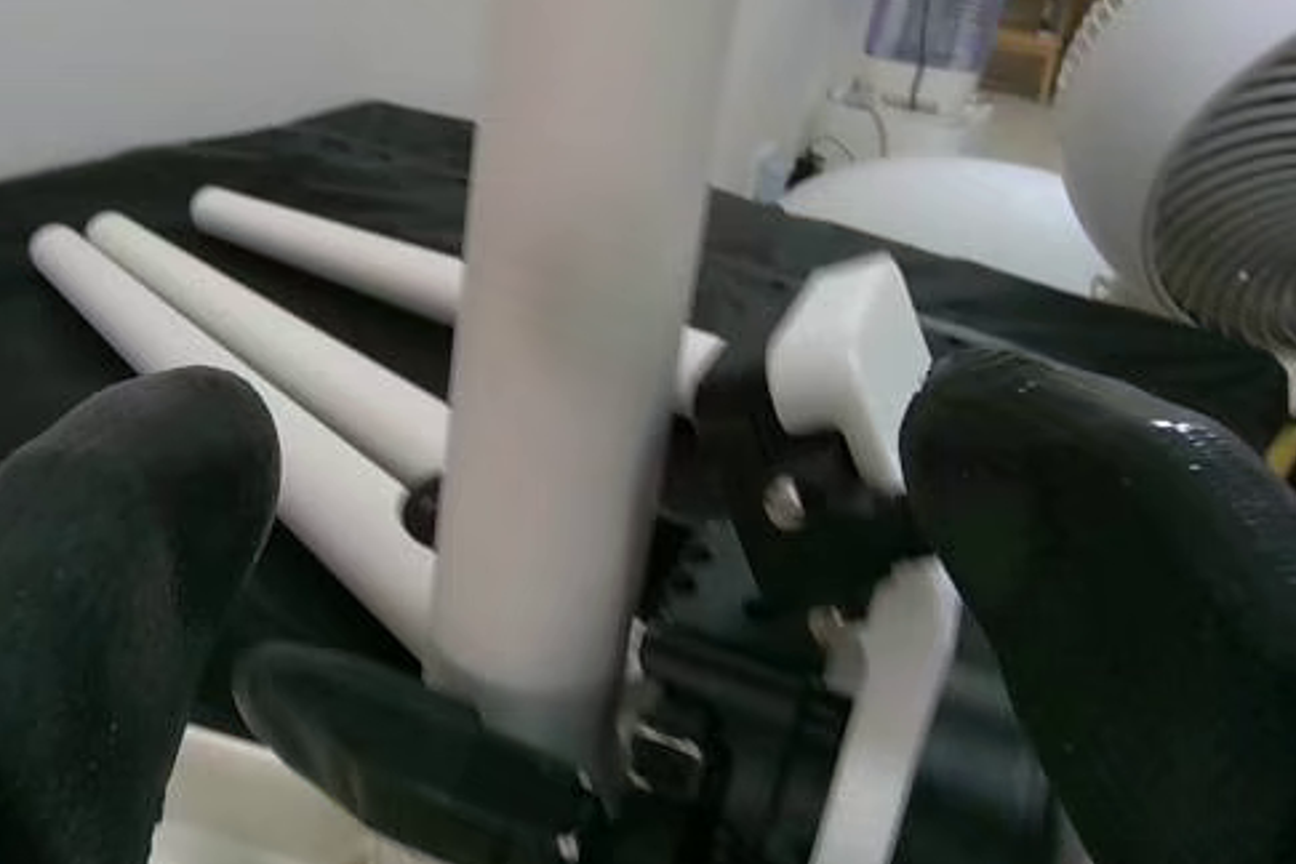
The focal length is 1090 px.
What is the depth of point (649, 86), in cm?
13.9
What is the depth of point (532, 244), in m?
0.15
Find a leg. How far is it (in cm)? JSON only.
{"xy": [604, 110], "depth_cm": 14.1}
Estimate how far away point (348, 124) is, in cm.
76.9
